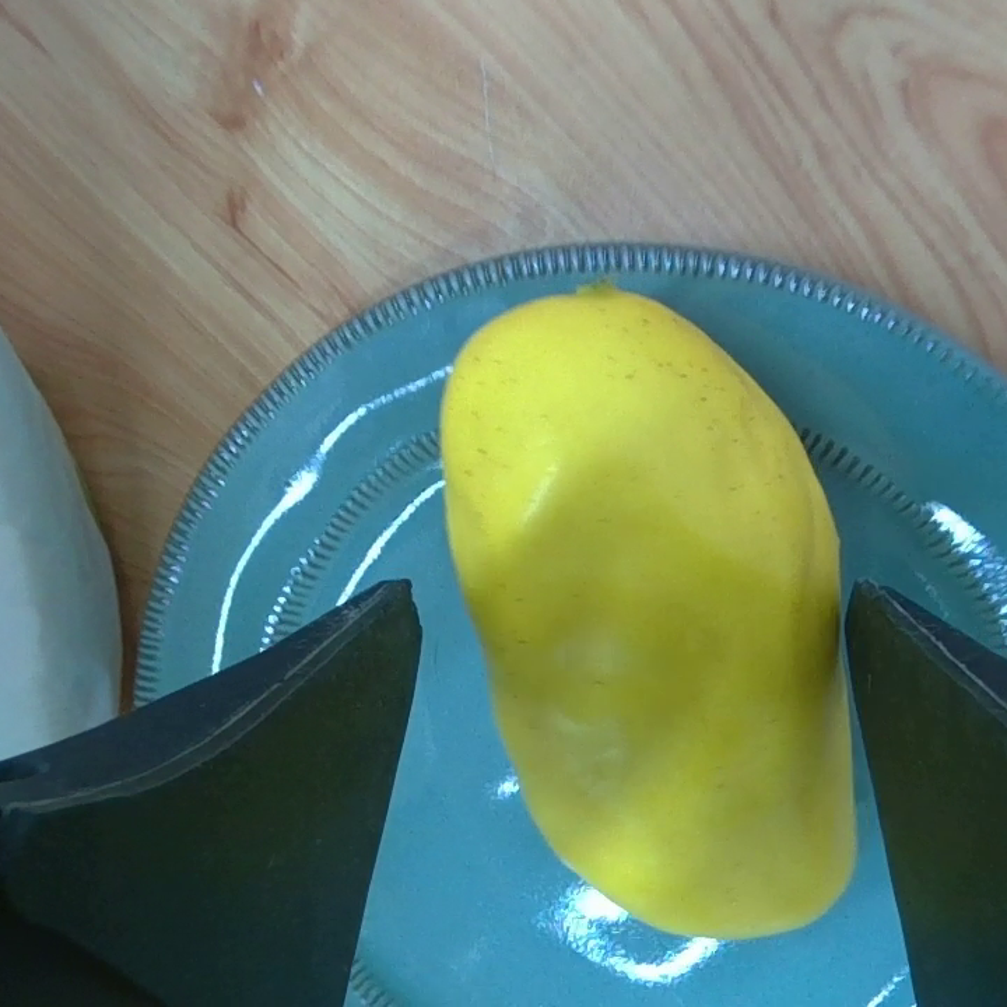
Tell me how long the mango is, end to end. Use mm.
116 millimetres
In this image, is the mango narrower than 150 millimetres?
Yep
I'm wondering how far the grey plate at pixel (x=975, y=519) is from the mango at pixel (x=639, y=526). Use mm.
69 millimetres
the depth at the grey plate (mm)?
166 millimetres
